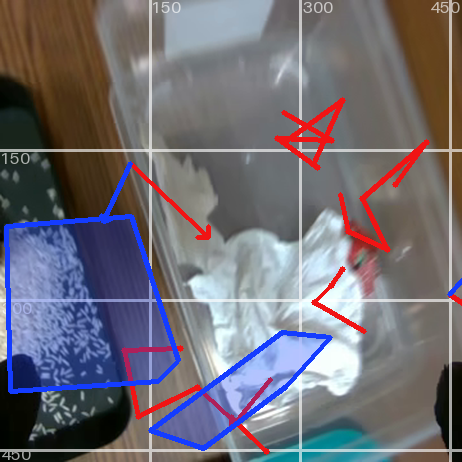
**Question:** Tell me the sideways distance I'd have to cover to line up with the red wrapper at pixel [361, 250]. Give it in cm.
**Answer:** 9 right

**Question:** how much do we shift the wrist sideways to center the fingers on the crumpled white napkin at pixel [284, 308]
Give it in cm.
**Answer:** 3 right

